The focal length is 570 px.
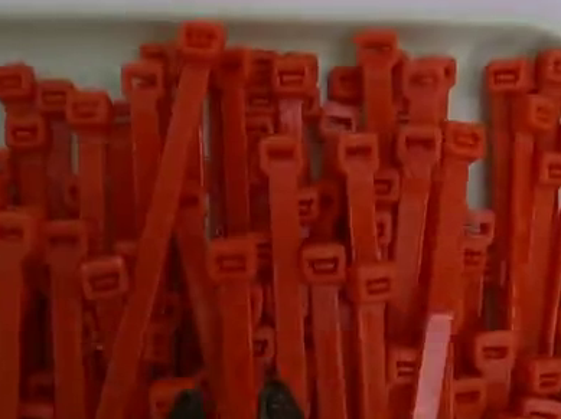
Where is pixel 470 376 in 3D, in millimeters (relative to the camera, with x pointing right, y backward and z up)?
(42, -128, -37)

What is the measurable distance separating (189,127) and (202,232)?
23 millimetres

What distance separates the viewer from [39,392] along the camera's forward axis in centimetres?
11.2

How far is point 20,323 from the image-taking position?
0.348 feet

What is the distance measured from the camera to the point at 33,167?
12.3cm

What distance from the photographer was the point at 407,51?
0.14 m

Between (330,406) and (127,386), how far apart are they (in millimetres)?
42

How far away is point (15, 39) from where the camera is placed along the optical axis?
125 mm

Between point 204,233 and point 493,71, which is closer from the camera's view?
point 204,233

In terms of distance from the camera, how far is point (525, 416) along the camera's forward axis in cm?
12.6

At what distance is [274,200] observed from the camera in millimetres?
121

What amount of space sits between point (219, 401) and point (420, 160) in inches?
2.65

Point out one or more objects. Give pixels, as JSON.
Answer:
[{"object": "heaped red ties", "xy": [15, 291]}, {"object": "single cable tie", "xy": [234, 336]}]

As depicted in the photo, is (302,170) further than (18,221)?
Yes

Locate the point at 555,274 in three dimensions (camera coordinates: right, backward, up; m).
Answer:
(0.066, -0.141, -0.016)

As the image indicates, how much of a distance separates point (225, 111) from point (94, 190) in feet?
0.11

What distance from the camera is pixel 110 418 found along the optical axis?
0.11 meters
